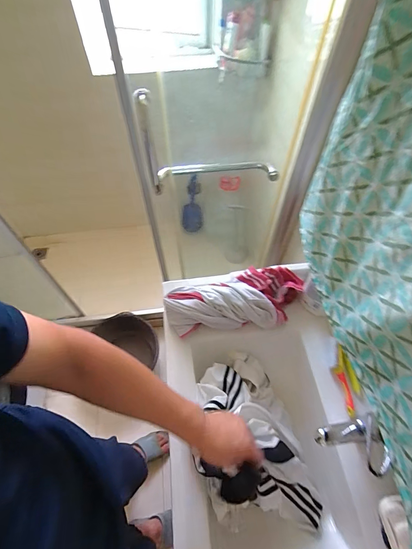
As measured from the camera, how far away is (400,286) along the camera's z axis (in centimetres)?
34.0

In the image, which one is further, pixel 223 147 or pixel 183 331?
pixel 223 147

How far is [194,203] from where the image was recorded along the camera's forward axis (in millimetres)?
1779

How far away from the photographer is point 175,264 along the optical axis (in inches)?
82.74

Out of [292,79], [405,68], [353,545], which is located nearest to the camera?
[405,68]

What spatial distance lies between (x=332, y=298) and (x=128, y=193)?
1580 mm

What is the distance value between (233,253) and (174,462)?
1202 millimetres

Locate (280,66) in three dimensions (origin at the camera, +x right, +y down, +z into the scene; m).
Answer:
(0.268, -0.762, 1.039)

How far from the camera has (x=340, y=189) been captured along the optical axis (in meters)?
0.432

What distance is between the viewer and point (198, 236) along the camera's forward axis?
76.87 inches

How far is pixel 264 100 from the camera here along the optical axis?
1176 millimetres

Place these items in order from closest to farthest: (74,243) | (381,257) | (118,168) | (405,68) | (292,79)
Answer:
(405,68)
(381,257)
(292,79)
(118,168)
(74,243)

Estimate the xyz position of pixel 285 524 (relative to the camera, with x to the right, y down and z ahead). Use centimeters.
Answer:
(16.9, 53.5, 64.3)

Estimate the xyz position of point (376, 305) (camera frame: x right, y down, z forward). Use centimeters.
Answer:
(22.3, 3.9, 38.7)

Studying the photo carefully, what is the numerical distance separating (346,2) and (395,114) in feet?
1.353

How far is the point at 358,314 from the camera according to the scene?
1.413ft

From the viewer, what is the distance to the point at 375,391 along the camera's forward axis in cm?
41.9

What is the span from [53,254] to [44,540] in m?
1.826

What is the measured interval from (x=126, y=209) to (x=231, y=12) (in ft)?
3.892

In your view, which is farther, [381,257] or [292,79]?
[292,79]

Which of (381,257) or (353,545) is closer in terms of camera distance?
(381,257)

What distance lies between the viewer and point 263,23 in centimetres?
101.7

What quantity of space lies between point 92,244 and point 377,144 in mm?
1761
